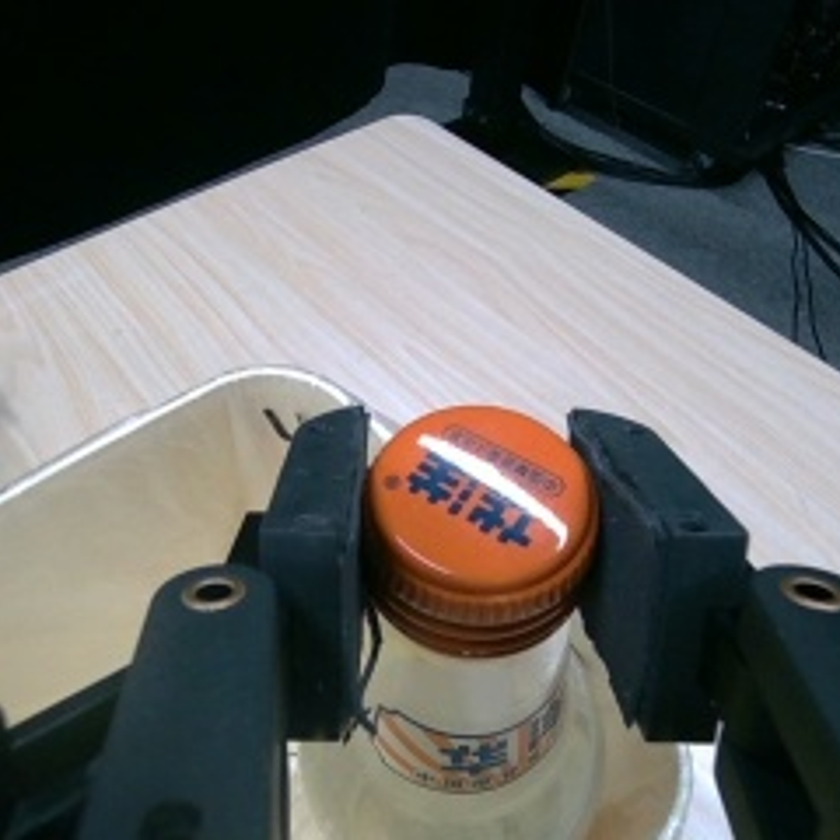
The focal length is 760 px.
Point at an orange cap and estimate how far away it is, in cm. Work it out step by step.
Pixel: (481, 498)
Edge pixels: (483, 407), (483, 652)
Span in the image = 652 - 407 = 245 px
Physical span ≈ 2.9 cm
Distance from the camera = focal length * physical span / span in the image = 760 * 2.9 / 245 = 9.0 cm
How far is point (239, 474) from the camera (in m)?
0.241
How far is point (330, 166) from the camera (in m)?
0.545
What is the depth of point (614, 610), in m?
0.085
